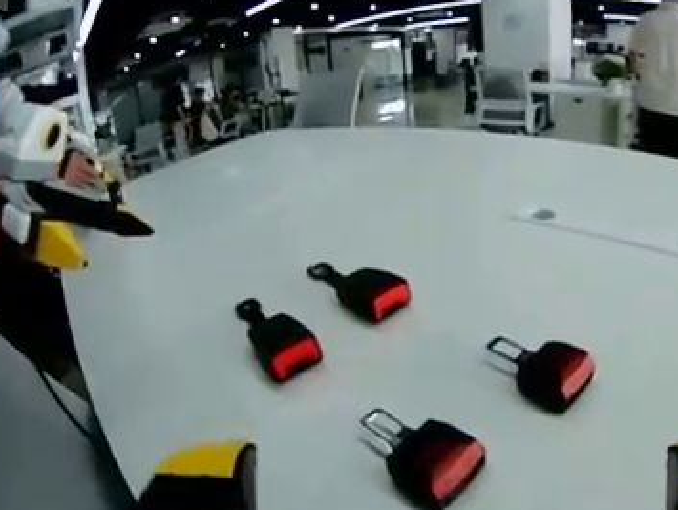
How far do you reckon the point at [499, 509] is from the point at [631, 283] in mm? 301 millimeters
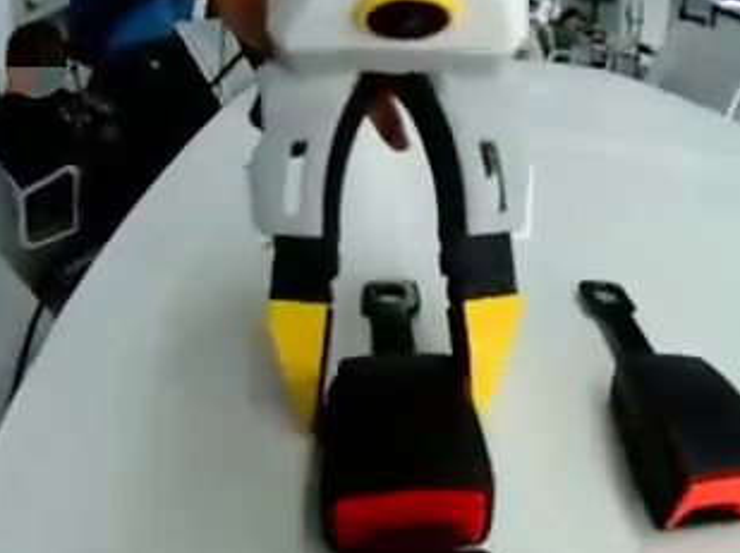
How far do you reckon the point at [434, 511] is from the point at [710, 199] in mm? 460 millimeters
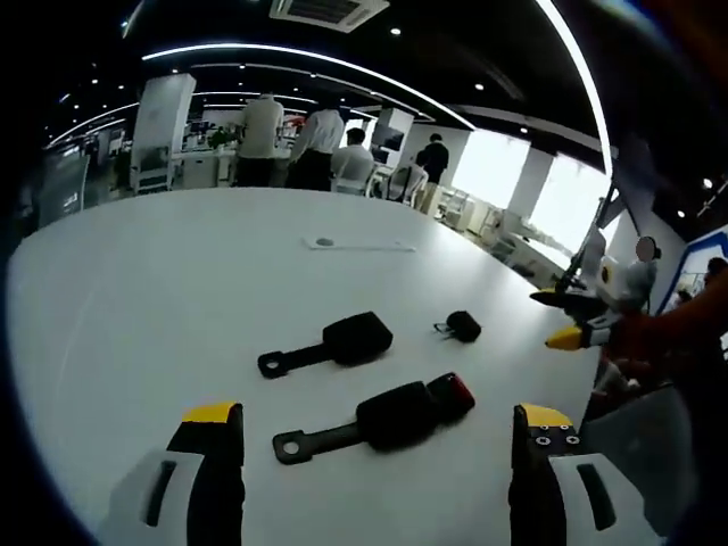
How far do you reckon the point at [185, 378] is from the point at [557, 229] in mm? 4509 millimeters
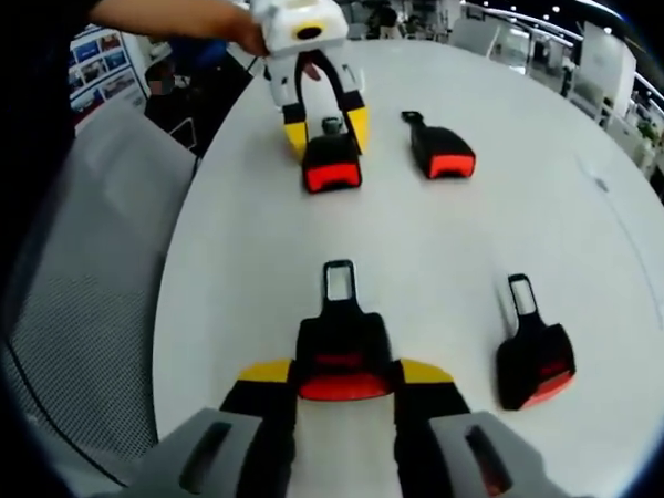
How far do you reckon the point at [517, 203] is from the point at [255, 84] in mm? 758 millimeters
